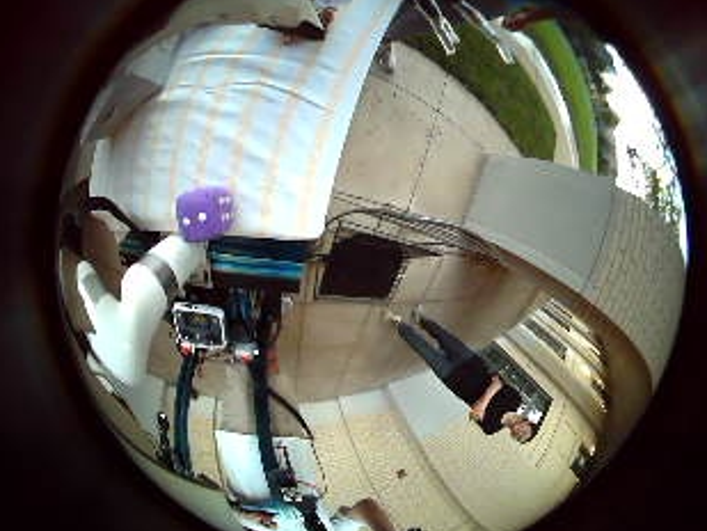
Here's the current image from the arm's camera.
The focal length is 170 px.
Can you tell me which is farther away, the surface at column 342, row 355 or the striped cloth at pixel column 261, row 108?
Answer:
surface at column 342, row 355
What's the distance from my viewpoint to the person at pixel column 479, row 371? (Unit: centimetres) Digits only.
Answer:
99.9
Which of the surface at column 392, row 216 and the surface at column 522, row 230 is at the greater distance from the camera?
Answer:
surface at column 522, row 230
The surface at column 326, row 305: more than 300 centimetres from the lens or not?
Answer:
No
distance camera the paved yard at pixel column 445, row 154
(Unit: centimetres) Digits only.
Answer:
102.4
